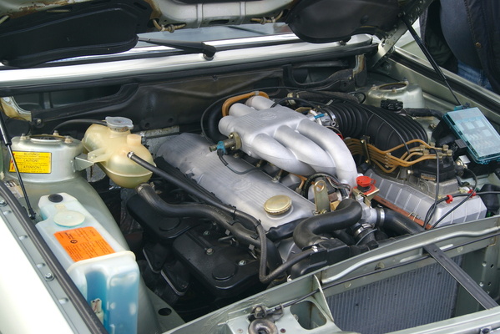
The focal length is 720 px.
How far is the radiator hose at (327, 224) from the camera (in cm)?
160.0
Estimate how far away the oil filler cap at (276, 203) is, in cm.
160.5
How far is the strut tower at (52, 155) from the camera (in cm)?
164.7
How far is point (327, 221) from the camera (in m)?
1.552
